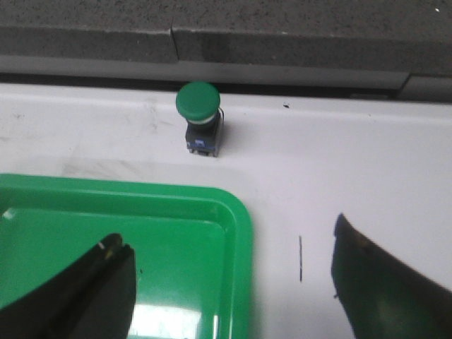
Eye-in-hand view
Hey, quick question: would the green button located at <198, 98> be narrow enough for the gripper if the fingers open to 9 cm?
yes
what's the camera-frame offset from the green button located at <198, 98> to the green tray located at <188, 233> (left/right, up/down, forward/back)? Answer in centimeters.
left by 1.1 cm, down by 12.0 cm and forward by 2.3 cm
